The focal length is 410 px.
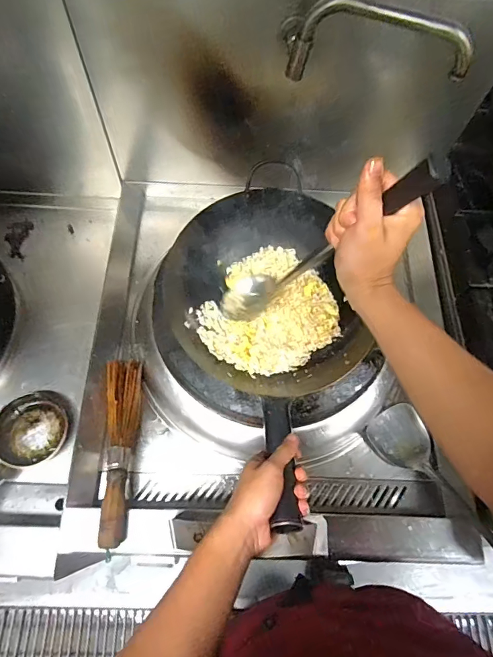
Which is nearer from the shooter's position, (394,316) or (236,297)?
(394,316)

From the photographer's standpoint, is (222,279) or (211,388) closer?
(211,388)

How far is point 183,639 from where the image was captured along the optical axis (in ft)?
1.17

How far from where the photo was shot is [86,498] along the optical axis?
607 millimetres

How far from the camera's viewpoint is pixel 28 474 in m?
0.66

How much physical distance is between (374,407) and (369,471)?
0.341 feet

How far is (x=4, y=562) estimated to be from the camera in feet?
1.95

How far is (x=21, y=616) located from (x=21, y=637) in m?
0.05

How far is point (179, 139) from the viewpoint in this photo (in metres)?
0.75

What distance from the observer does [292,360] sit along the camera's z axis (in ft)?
2.11

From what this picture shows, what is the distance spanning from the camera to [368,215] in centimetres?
34.5

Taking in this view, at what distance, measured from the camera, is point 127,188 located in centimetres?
80.9

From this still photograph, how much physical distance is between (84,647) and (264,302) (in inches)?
46.18

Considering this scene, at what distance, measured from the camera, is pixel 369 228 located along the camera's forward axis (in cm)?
34.8

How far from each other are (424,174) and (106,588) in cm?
135.3

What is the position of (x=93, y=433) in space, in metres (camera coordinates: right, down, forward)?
(-0.240, 0.165, 0.636)

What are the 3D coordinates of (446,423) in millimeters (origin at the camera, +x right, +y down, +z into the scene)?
(174, 82, 354)

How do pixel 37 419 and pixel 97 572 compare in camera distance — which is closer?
pixel 37 419

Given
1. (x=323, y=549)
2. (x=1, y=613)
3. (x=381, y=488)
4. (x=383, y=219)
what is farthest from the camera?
(x=1, y=613)

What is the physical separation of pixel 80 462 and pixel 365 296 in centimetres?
49.2

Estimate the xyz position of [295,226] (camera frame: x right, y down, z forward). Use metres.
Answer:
(0.083, -0.175, 0.696)

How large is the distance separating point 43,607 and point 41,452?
0.80m

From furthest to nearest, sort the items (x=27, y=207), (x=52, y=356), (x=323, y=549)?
1. (x=27, y=207)
2. (x=52, y=356)
3. (x=323, y=549)
